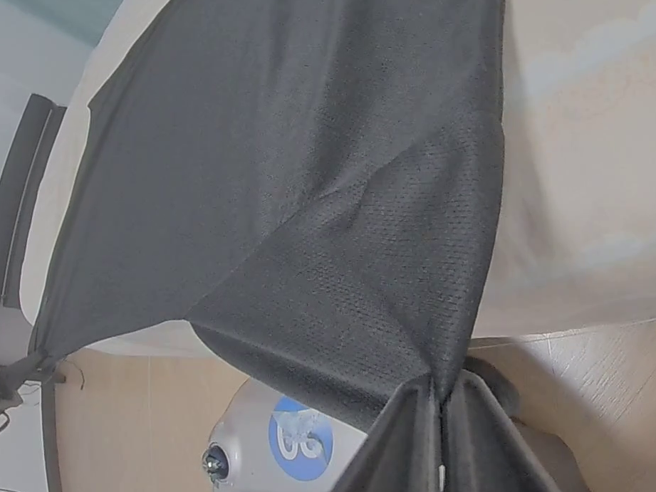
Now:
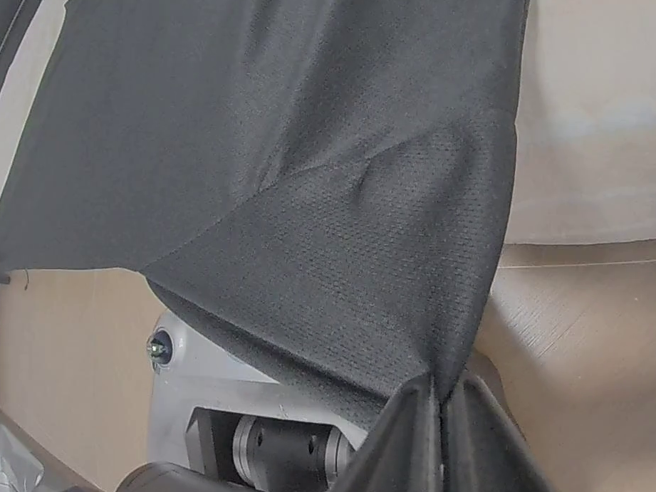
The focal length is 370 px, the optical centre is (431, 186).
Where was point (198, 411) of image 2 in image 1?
out of view
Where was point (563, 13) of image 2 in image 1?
[594, 117]
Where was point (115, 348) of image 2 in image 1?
[174, 445]
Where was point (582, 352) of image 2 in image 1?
out of view
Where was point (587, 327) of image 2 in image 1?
out of view
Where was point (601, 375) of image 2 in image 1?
out of view
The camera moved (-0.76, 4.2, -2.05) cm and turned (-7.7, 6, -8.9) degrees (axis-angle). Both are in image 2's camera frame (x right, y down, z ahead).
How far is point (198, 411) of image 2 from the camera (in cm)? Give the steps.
In image 1: out of view, so can't triangulate
Estimated depth ≈ 37.2 cm
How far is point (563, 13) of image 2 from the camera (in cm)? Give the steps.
In image 1: (594, 117)
Lens distortion: too large to triangulate
Estimated depth ≈ 14.8 cm
